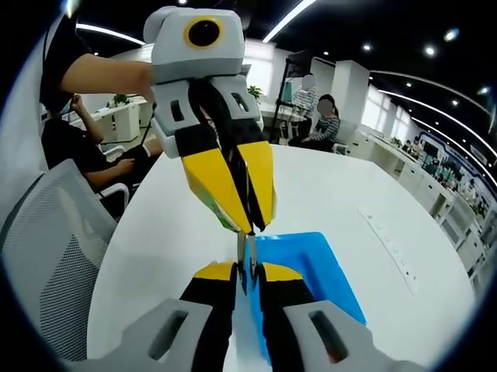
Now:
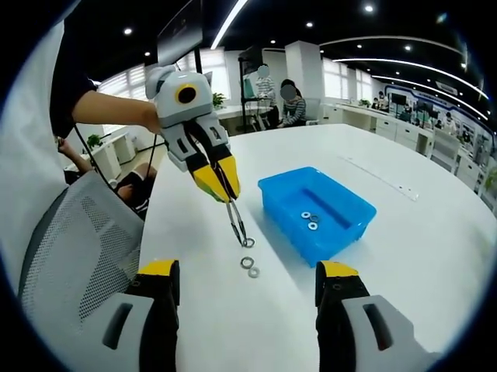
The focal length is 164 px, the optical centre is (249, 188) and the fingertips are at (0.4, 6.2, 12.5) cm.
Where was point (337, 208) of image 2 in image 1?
[325, 291]
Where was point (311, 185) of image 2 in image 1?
[311, 253]
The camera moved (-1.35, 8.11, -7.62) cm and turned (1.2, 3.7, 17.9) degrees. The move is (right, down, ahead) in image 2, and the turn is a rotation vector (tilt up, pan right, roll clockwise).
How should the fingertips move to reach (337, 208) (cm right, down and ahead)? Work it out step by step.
Match in image 1: (325, 291)
Lens distortion: too large to triangulate
Depth ~ 25.8 cm
Right of the camera ~ 15.4 cm
Down from the camera ~ 3.5 cm
Offset = (right, down, depth) - fingertips = (15.4, 3.5, 25.8) - (0.4, 6.2, 12.5) = (15.0, -2.7, 13.3) cm
Between the fingers? no
